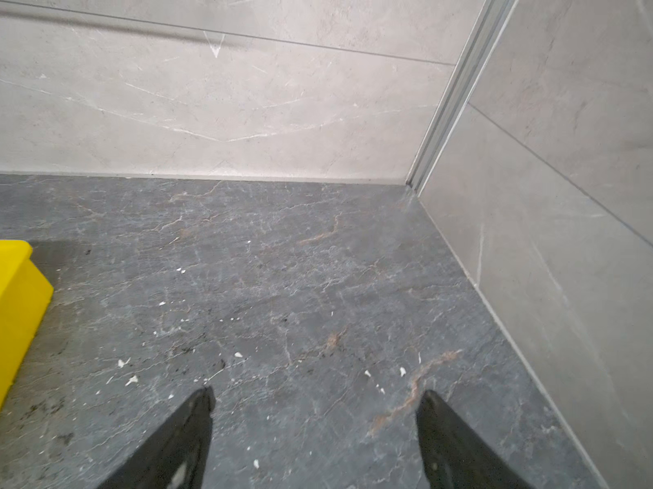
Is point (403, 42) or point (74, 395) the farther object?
point (403, 42)

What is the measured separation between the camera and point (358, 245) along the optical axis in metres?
0.487

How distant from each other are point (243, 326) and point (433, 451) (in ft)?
0.994

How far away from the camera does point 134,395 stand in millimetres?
278

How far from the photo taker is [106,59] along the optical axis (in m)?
0.399

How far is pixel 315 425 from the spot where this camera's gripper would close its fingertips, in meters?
0.241

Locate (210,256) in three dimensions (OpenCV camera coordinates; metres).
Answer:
(-0.175, 0.017, 0.408)

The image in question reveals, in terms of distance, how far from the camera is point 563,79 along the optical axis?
0.400 m

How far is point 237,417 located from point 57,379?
0.188 meters

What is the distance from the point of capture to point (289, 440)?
0.925ft

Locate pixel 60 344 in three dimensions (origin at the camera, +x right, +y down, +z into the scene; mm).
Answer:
(-294, 103, 293)

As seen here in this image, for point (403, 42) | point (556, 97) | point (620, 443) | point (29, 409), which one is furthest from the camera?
point (403, 42)

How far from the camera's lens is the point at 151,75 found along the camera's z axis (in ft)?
1.392

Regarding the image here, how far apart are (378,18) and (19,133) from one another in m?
0.619

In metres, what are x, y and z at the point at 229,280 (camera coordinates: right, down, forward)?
(-0.139, 0.049, 0.387)

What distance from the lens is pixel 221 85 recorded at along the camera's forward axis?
1.495 ft

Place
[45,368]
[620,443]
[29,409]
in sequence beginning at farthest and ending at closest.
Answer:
[620,443] → [45,368] → [29,409]

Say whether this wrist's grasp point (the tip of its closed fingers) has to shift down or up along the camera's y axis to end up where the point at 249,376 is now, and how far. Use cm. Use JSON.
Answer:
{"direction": "down", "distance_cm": 9.2}

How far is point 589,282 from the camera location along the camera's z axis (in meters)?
0.379

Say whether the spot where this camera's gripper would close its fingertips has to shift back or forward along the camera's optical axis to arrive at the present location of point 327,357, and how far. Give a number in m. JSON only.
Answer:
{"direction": "forward", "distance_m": 0.251}

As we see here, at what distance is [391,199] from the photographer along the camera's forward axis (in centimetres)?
59.8

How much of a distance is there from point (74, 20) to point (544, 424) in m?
0.790

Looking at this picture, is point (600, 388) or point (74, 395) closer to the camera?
point (74, 395)

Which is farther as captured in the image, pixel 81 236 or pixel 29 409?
pixel 81 236

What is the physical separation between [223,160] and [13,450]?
45.8 cm

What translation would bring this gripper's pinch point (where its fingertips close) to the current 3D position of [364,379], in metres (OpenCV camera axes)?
(0.049, 0.105, 0.243)

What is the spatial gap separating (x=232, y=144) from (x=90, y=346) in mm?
376
